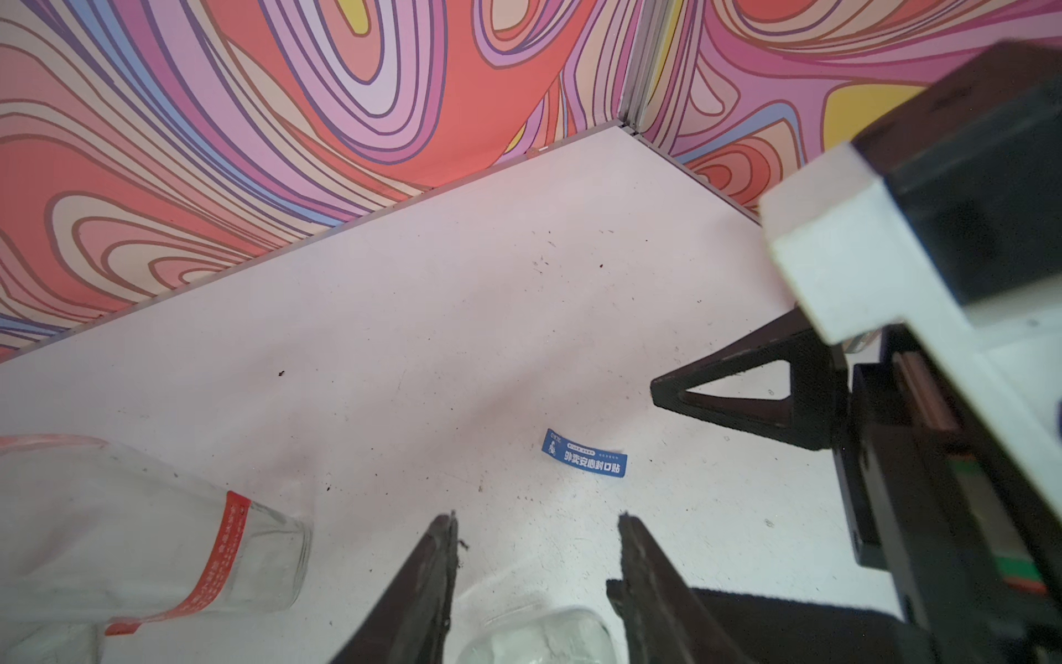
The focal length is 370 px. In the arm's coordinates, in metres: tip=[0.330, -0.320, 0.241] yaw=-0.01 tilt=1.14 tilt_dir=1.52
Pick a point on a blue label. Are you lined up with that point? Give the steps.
Blue label: pixel (592, 460)
Going straight down, the gripper lands at: (507, 604)
Error right in the image: about 0.073 m
Error up in the image: about 0.101 m
Image right, in the arm's axes = (cos(yaw), sin(yaw)) = (cos(-0.01), sin(-0.01)) = (1.000, -0.010)
Image up, in the arm's axes = (-sin(yaw), cos(yaw)) = (0.010, 1.000)
Move = error right * image right + error up * image up = 0.073 * (1.000, -0.010) + 0.101 * (0.010, 1.000) = (0.074, 0.100) m
Target = tip + move = (0.330, -0.320) + (0.074, 0.100) = (0.404, -0.220) m
Distance to move = sqrt(0.074^2 + 0.100^2) = 0.124 m
Lined up (within 0.02 m)? 0.124 >= 0.02, so no
